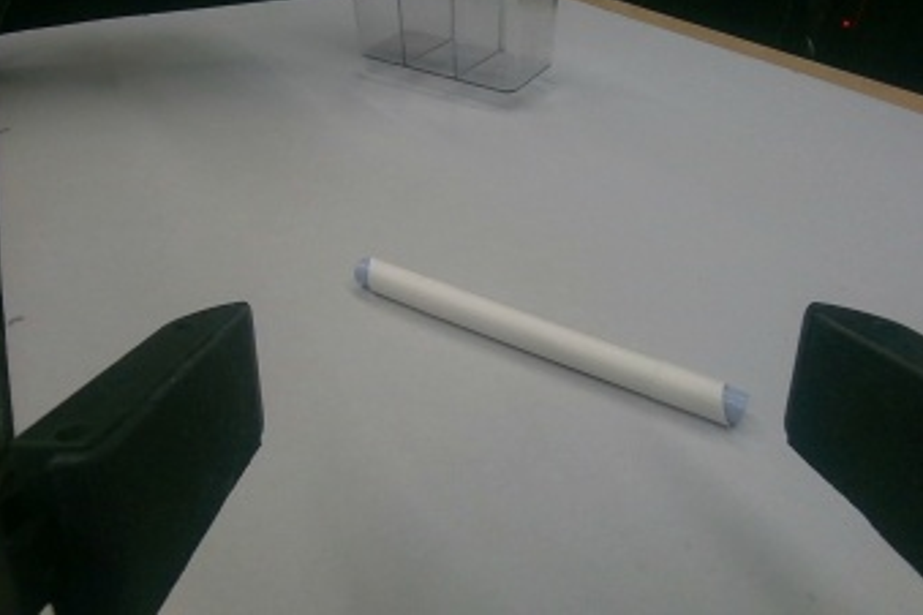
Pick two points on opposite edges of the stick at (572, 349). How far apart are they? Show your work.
Physical size ≈ 14.5 cm
Opposite edges: (354, 269), (745, 413)
Size in the image = √((745 − 354)² + (413 − 269)²) = 417 px
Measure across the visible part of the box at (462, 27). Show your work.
Physical size ≈ 14.2 cm
Opposite edges: (358, 27), (554, 27)
Size in the image = 554 − 358 = 196 px
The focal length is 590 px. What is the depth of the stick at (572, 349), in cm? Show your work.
Depth = focal length × physical size / size in the image = 590 × 14.5 / 417 = 20.5 cm
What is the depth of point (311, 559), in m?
0.151
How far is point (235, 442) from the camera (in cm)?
8.2
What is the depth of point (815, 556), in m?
0.154
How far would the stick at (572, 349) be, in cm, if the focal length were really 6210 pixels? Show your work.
Depth = focal length × physical size / size in the image = 6210 × 14.5 / 417 = 215.9 cm
